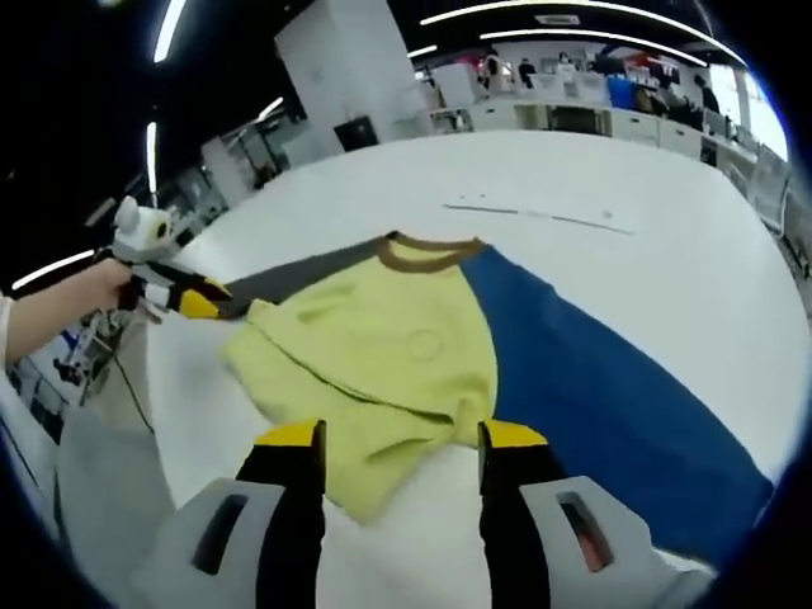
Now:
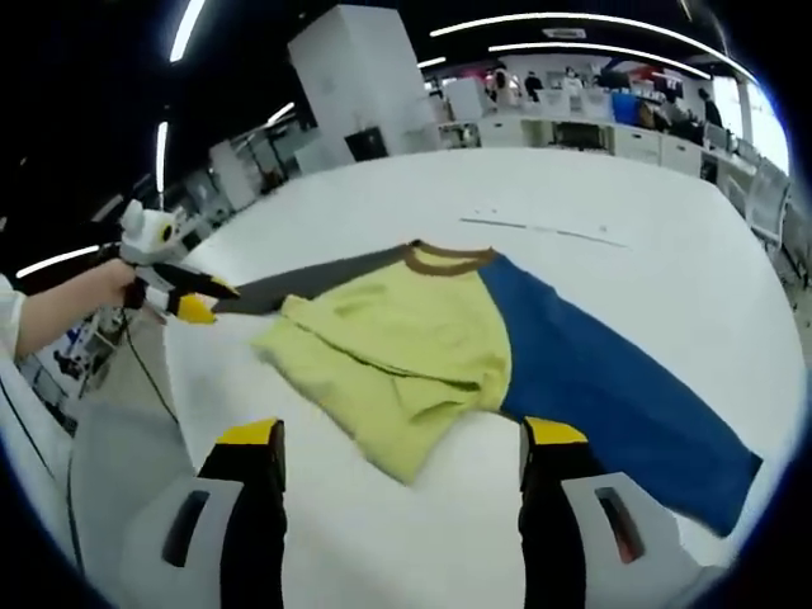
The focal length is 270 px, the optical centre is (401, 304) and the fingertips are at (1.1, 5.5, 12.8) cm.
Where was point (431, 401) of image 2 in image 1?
[396, 437]
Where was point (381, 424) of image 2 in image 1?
[339, 458]
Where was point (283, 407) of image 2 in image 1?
[247, 427]
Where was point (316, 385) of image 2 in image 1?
[272, 407]
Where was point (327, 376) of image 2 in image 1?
[282, 398]
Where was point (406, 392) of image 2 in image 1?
[368, 422]
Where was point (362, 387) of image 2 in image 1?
[320, 412]
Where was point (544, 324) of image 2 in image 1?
[539, 328]
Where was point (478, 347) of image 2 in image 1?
[456, 362]
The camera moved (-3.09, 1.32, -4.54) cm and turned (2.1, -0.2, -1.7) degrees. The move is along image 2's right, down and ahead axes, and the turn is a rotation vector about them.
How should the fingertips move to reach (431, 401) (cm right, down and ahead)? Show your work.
Match in image 1: (396, 437)
Lens distortion: too large to triangulate
Depth by eye ≈ 19.6 cm
Right of the camera ≈ 2.3 cm
Down from the camera ≈ 7.4 cm
From the fingertips = (right, down, depth) - fingertips = (2.3, 7.4, 19.6) - (1.1, 5.5, 12.8) = (1.2, 1.9, 6.8) cm
Between the fingers? no
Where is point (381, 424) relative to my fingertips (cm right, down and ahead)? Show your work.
Match in image 1: (339, 458)
Lens distortion: too large to triangulate
Depth by eye ≈ 20.0 cm
Right of the camera ≈ -1.6 cm
Down from the camera ≈ 9.6 cm
From the fingertips = (right, down, depth) - fingertips = (-1.6, 9.6, 20.0) - (1.1, 5.5, 12.8) = (-2.7, 4.1, 7.2) cm
Between the fingers? no
